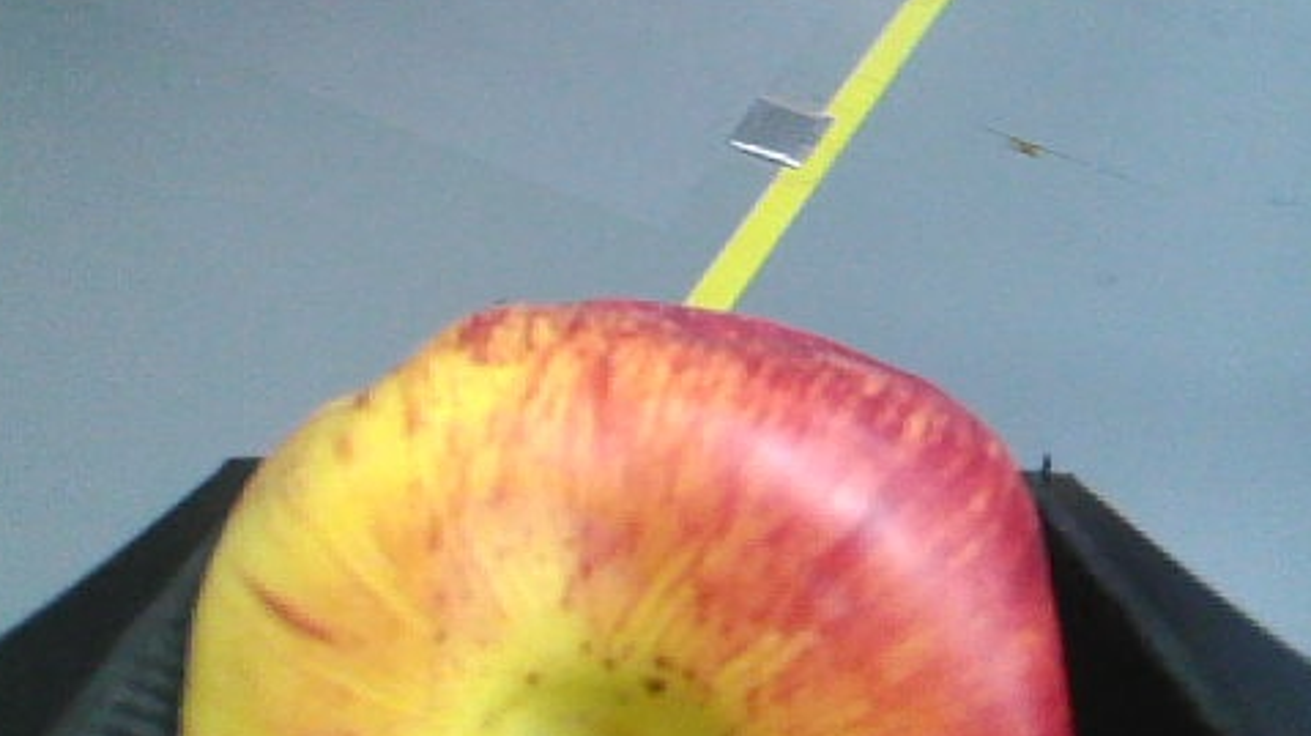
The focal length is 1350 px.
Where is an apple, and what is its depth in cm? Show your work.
Location: (644, 611)
Edges: (195, 612), (1055, 612)
Apparent size = 1055 − 195 = 860 px
Actual size ≈ 6.0 cm
Distance from the camera = focal length × actual size / apparent size = 1350 × 6.0 / 860 = 9.4 cm
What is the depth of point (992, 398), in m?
1.532
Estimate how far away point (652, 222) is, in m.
1.769
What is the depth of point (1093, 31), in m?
1.971
